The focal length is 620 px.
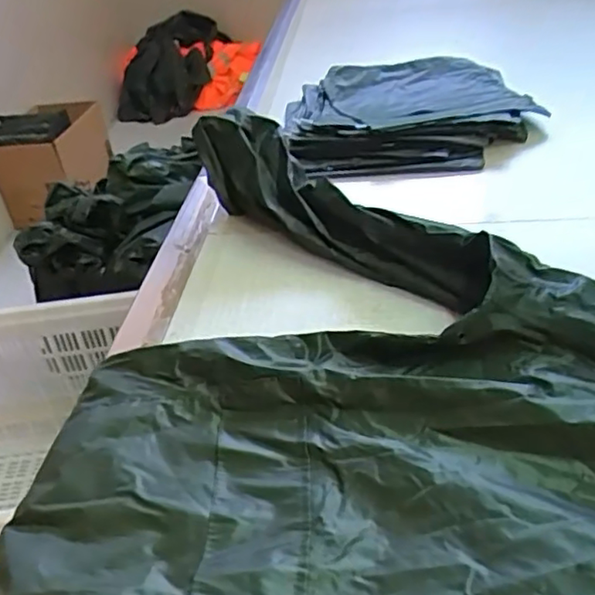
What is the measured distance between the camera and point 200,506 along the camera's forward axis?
406 mm

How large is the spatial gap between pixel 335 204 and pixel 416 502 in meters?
0.35

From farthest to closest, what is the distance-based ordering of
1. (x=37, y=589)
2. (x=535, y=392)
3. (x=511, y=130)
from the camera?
(x=511, y=130)
(x=535, y=392)
(x=37, y=589)

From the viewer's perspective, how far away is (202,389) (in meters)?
0.49

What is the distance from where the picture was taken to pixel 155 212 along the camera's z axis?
1493mm

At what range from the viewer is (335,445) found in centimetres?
42.6

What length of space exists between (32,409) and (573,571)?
4.713ft

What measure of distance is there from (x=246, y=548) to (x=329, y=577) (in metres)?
0.05

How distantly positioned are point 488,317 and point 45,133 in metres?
2.17

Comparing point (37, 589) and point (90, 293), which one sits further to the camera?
point (90, 293)

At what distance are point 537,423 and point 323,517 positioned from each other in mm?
155

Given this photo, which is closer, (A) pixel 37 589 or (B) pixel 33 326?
(A) pixel 37 589

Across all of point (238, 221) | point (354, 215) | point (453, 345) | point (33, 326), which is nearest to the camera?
point (453, 345)

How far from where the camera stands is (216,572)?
1.174ft

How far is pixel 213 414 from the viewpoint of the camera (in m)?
0.47

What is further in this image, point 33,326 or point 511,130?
point 33,326

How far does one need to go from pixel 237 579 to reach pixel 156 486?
0.332 ft

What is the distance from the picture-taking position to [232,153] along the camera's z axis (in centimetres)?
70.7

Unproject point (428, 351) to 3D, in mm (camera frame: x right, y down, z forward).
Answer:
(103, 43, 486)

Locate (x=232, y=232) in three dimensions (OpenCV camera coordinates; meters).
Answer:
(-0.075, -0.075, 0.718)

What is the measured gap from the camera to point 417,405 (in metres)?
0.44

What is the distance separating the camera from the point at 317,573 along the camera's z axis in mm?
354

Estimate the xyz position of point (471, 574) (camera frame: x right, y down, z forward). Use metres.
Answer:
(0.096, 0.153, 0.341)
